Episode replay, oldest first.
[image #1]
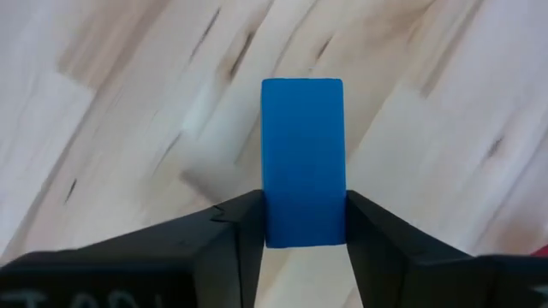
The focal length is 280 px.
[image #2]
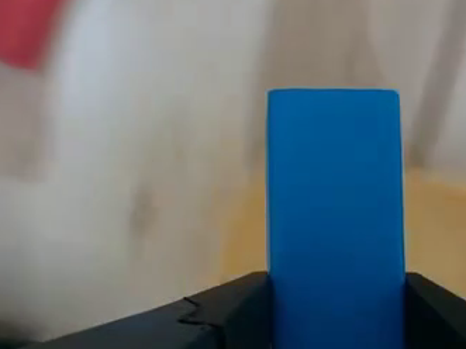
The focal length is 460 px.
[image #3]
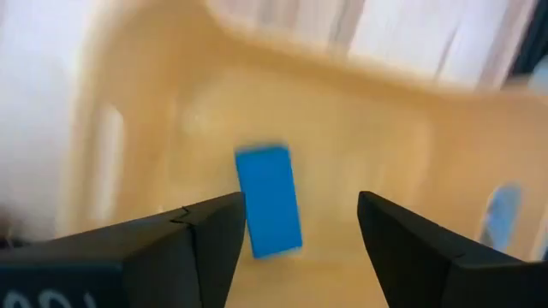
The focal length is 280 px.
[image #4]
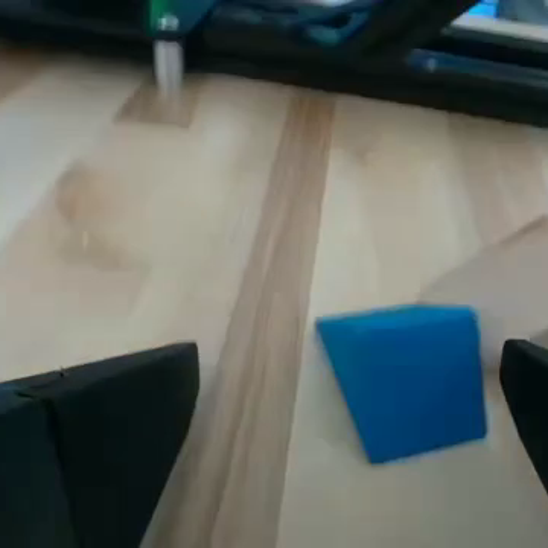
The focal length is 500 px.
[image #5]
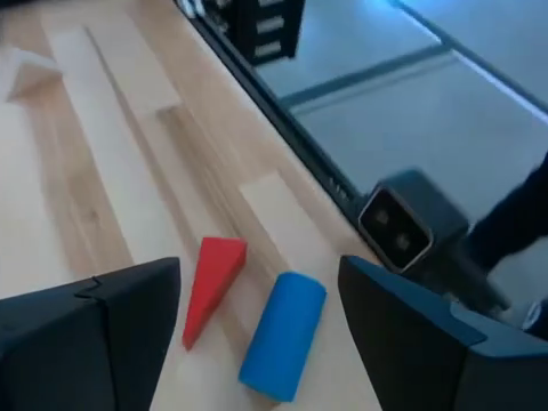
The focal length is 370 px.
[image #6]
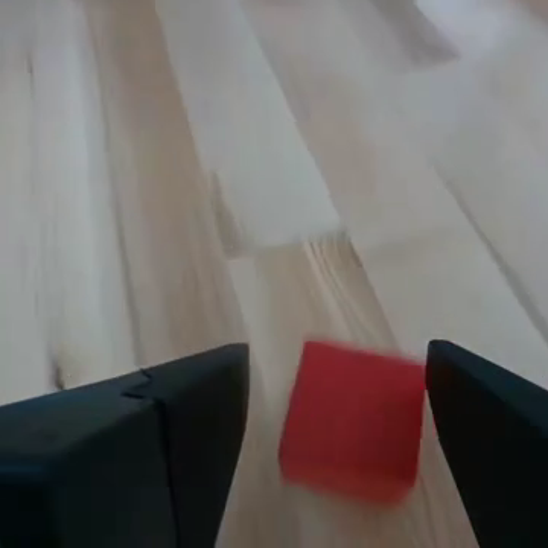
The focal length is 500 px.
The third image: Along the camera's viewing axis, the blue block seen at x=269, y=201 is 0.163 metres out.
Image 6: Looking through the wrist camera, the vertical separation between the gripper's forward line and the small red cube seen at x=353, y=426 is 0.015 metres down.
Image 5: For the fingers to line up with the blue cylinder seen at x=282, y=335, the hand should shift 0.019 metres right.
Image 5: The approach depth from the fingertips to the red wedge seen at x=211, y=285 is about 0.078 metres.
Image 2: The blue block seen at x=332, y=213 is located 0.021 metres from the end effector's fingertips.
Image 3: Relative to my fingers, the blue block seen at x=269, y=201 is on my left.
